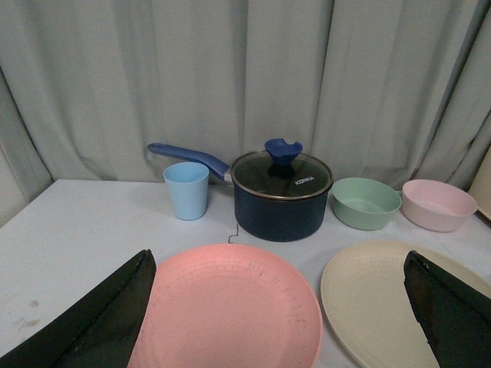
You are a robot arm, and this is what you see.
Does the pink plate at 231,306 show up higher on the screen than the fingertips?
No.
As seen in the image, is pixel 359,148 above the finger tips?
Yes.
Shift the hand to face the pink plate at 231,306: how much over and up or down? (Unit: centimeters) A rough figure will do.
Left: 3 cm, down: 25 cm.
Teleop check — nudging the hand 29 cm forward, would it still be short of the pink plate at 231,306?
No.
